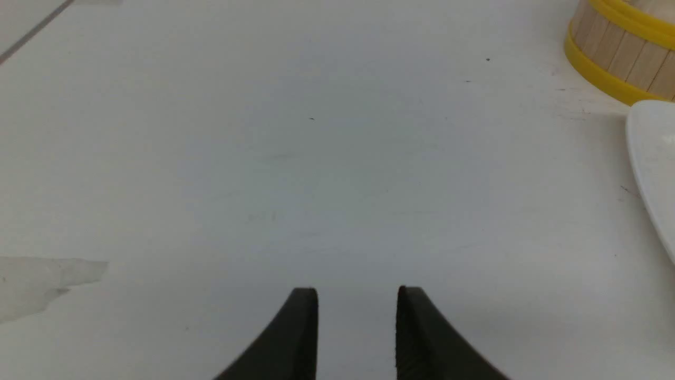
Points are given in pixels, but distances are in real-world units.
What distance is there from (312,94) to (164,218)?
0.548 feet

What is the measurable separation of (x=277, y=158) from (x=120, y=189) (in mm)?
104

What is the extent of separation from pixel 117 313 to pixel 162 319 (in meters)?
0.02

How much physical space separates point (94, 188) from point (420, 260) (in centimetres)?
21.3

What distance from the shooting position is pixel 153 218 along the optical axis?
29.4 centimetres

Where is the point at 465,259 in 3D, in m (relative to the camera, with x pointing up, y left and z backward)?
(-0.038, -0.074, -0.280)

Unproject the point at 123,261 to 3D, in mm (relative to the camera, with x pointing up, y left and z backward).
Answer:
(-37, 122, -270)

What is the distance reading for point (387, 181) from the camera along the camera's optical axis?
325 millimetres

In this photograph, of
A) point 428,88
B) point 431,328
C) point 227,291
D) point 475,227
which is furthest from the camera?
point 428,88

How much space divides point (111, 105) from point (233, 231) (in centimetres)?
17.2

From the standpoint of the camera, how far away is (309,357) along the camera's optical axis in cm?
10.2

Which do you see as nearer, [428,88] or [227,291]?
[227,291]

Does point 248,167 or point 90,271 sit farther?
point 248,167

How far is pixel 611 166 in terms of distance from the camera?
34.5 centimetres

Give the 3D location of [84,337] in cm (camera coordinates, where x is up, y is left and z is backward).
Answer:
(-7.0, 12.7, -23.7)

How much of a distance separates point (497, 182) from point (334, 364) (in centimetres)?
17.3

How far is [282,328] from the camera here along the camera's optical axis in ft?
0.31

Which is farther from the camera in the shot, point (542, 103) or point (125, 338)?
point (542, 103)

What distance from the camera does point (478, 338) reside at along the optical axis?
244 mm

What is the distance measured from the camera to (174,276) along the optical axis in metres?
0.26

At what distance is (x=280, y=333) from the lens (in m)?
0.09

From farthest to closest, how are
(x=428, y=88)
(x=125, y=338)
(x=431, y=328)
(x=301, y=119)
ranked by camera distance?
(x=428, y=88) > (x=301, y=119) > (x=125, y=338) > (x=431, y=328)

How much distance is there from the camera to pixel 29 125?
1.161 feet
